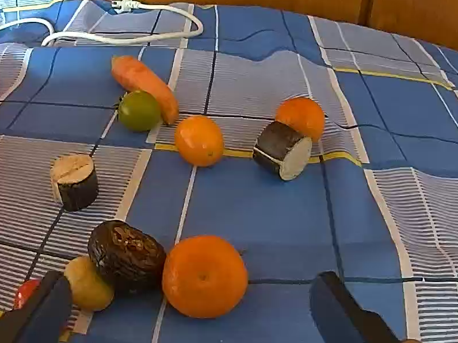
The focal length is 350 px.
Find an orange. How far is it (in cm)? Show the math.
Pixel: (205, 276)
Endpoints: (162, 276), (247, 276)
Apparent size = 247 - 162 = 85 px
Real size ≈ 4.0 cm
Distance from the camera = focal length * real size / apparent size = 350 * 4.0 / 85 = 16.5 cm
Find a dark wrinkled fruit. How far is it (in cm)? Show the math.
Pixel: (128, 258)
Endpoints: (89, 240), (161, 278)
Apparent size = sqrt((161 - 89)^2 + (278 - 240)^2) = 81 px
Real size ≈ 3.9 cm
Distance from the camera = focal length * real size / apparent size = 350 * 3.9 / 81 = 16.9 cm
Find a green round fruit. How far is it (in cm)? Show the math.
Pixel: (138, 110)
Endpoints: (118, 111), (160, 111)
Apparent size = 160 - 118 = 42 px
Real size ≈ 3.3 cm
Distance from the camera = focal length * real size / apparent size = 350 * 3.3 / 42 = 27.5 cm
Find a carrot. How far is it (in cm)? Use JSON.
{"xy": [128, 71], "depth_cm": 31.2}
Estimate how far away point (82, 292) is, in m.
0.160
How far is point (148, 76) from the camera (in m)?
0.306
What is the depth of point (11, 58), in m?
0.361
